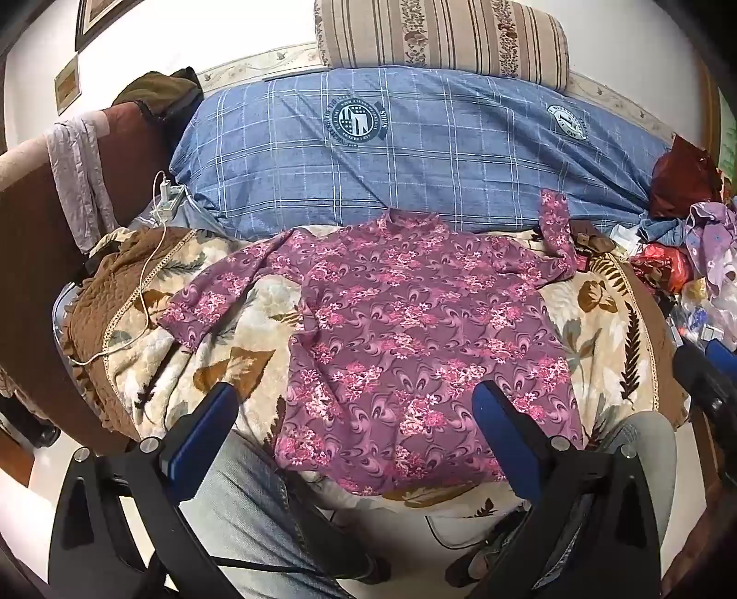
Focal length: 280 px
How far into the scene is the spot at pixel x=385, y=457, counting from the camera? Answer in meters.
Somewhere near 0.334 m.
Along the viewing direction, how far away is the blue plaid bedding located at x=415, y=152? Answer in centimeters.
Somewhere near 60.1 cm.
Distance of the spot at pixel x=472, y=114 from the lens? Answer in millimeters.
Its depth is about 544 mm.
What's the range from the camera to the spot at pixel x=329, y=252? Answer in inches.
Its depth is about 23.5 in.
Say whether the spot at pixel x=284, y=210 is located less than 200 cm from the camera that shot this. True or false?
true
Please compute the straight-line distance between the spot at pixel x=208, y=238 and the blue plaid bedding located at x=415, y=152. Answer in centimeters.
53.8 cm
